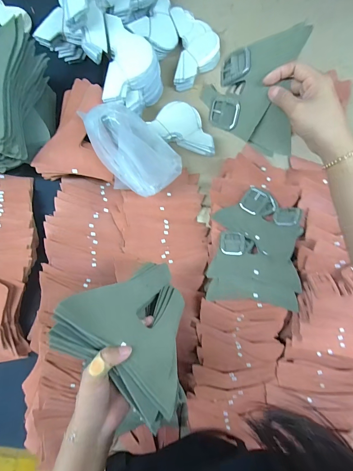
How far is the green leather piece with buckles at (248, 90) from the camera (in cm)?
38.6
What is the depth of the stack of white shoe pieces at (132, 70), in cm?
55.5
